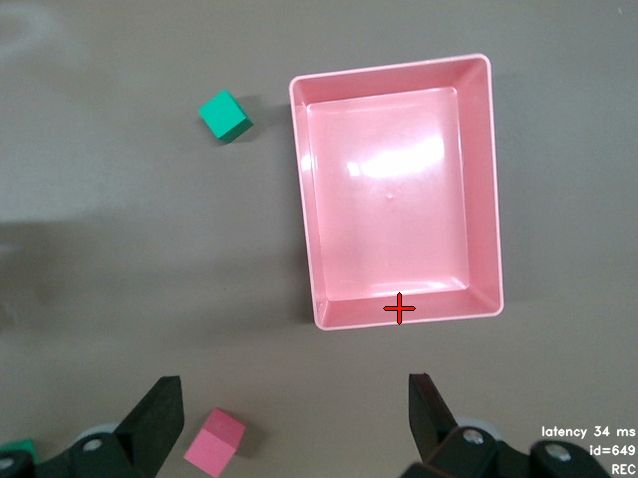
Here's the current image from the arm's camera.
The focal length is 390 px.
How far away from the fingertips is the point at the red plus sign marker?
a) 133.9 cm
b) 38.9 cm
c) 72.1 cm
b
